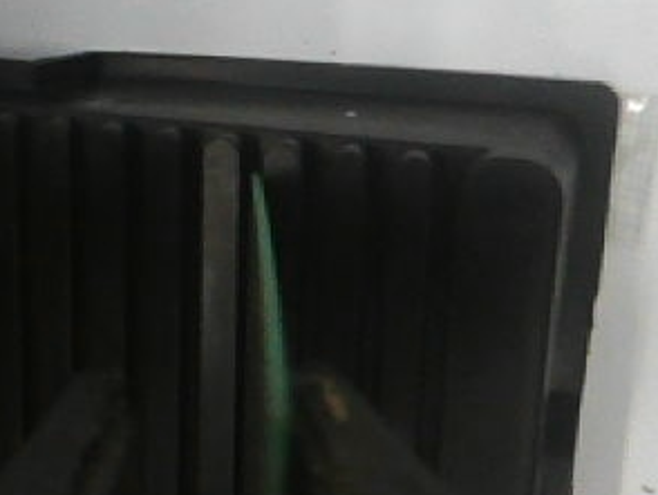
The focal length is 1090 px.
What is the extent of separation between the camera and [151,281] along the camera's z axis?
17.0cm

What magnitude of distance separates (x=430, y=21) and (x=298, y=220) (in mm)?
47

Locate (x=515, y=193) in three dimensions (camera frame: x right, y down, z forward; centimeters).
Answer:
(2.5, -0.7, 15.4)

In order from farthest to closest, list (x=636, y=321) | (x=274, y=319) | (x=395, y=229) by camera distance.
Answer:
(x=636, y=321), (x=395, y=229), (x=274, y=319)

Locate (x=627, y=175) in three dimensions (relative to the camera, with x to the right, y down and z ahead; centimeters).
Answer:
(4.8, -1.2, 18.5)

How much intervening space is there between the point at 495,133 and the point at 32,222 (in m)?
0.073

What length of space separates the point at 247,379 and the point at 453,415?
3.1 cm

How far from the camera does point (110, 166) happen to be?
167mm

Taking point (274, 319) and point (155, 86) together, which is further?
point (155, 86)

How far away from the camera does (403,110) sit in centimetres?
18.2

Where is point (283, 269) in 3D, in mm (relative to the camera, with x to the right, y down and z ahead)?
(-7, 3, 165)

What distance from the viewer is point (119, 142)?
16.6 centimetres

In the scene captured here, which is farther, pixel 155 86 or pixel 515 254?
pixel 155 86

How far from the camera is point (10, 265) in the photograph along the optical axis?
0.174m

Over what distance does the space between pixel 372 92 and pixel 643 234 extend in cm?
4.9

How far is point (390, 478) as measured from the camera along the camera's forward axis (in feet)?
0.316

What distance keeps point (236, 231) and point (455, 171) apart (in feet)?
0.110

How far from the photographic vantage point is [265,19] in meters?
0.193

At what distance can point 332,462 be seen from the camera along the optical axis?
9.9 centimetres

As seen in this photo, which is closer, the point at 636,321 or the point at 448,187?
the point at 448,187

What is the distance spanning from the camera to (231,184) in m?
0.163

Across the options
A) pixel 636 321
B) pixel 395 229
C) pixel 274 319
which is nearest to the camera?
pixel 274 319
